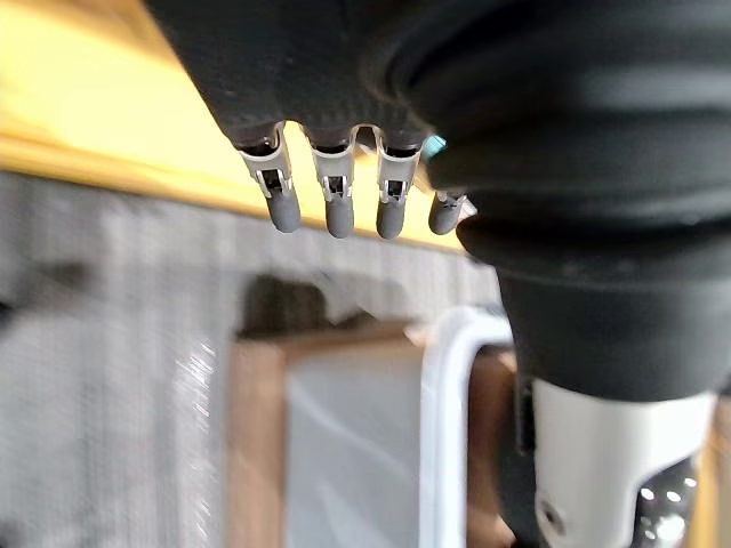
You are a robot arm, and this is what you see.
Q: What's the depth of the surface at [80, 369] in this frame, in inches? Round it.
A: about 18 in
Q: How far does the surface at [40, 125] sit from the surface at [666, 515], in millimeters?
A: about 441 mm
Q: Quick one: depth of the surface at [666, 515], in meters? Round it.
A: about 0.04 m
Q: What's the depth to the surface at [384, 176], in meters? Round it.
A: about 0.13 m
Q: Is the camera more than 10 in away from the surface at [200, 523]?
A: yes
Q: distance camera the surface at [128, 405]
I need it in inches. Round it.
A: about 19 in
